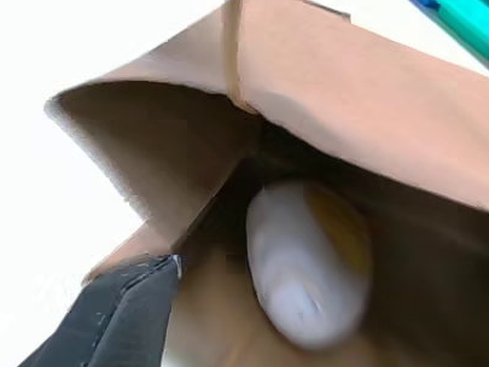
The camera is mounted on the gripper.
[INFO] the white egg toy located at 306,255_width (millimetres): 56
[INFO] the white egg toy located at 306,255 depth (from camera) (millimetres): 201
